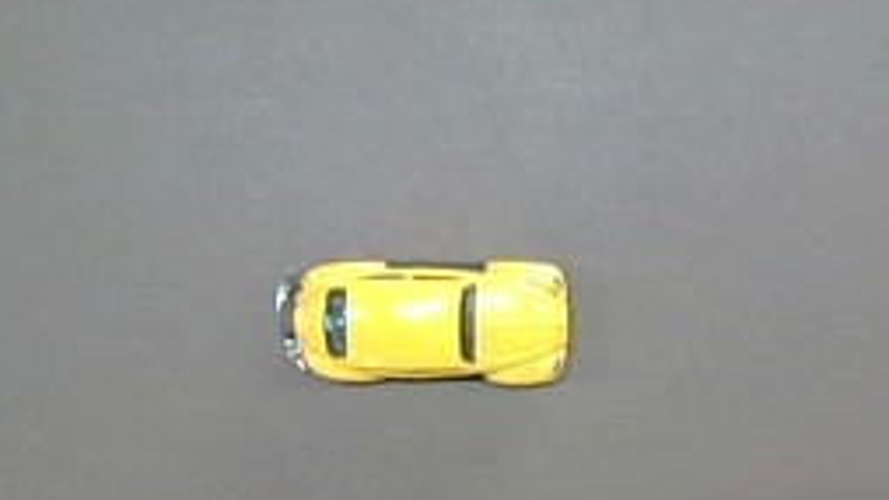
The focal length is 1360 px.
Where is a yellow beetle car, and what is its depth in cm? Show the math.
Pixel: (365, 323)
Endpoints: (281, 323), (568, 323)
Apparent size = 568 − 281 = 287 px
Physical size ≈ 11.1 cm
Distance = focal length × physical size / apparent size = 1360 × 11.1 / 287 = 52.6 cm
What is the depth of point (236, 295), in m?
0.541
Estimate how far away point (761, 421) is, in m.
0.545
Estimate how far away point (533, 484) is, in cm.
54.9
